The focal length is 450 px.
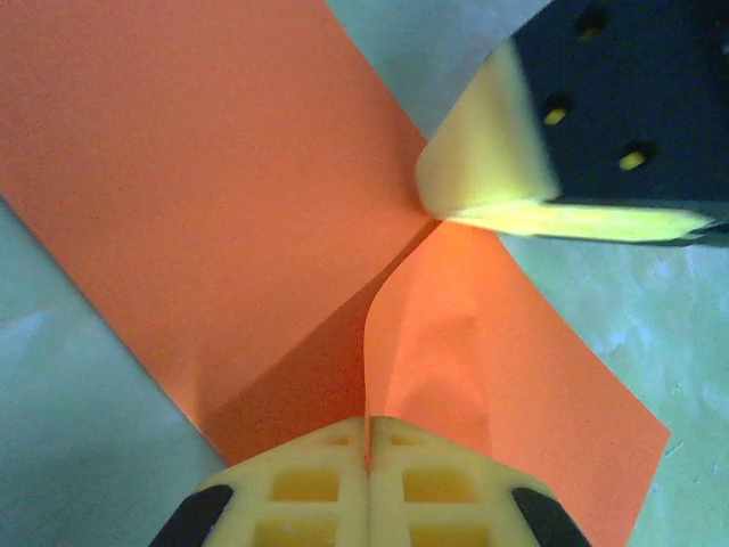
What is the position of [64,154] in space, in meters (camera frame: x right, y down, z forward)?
(-0.058, -0.023, 0.086)

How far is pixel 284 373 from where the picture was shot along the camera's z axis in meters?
0.095

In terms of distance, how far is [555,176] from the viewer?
0.087m

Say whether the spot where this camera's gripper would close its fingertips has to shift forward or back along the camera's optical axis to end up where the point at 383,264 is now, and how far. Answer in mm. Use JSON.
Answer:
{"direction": "forward", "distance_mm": 21}

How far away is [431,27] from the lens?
6.06 inches

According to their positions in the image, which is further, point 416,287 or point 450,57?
point 450,57

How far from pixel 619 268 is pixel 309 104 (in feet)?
0.425

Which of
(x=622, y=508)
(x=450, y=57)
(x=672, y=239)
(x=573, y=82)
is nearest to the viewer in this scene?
(x=573, y=82)

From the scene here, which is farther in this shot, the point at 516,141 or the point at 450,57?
the point at 450,57

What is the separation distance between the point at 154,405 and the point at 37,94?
0.065 meters

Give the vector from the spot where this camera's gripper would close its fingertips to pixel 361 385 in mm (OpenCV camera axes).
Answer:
(-2, -4, 8)

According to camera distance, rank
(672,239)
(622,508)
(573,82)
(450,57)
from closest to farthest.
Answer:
(573,82)
(672,239)
(622,508)
(450,57)

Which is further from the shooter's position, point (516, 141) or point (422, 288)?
point (422, 288)

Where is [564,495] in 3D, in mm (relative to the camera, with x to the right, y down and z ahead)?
(56, 62, 124)

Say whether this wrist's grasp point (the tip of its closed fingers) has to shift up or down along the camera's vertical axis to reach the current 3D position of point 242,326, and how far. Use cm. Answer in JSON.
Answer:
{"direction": "up", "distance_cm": 1.9}

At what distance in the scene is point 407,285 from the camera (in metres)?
0.117

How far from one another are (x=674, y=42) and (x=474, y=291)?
0.072 m

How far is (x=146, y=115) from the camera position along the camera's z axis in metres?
0.096

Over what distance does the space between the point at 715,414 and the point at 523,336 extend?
10.5 centimetres

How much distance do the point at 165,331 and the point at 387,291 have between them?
0.173 feet

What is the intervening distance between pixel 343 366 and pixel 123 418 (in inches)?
1.77

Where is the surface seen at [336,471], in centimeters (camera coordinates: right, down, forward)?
(-0.4, 3.1, 7.0)

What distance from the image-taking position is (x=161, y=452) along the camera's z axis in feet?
0.263

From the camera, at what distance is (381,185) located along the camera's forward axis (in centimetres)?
12.3

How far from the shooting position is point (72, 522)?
7.2 cm

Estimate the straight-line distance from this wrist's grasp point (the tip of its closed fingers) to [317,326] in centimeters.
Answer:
2.2

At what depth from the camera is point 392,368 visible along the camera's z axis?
10.8 centimetres
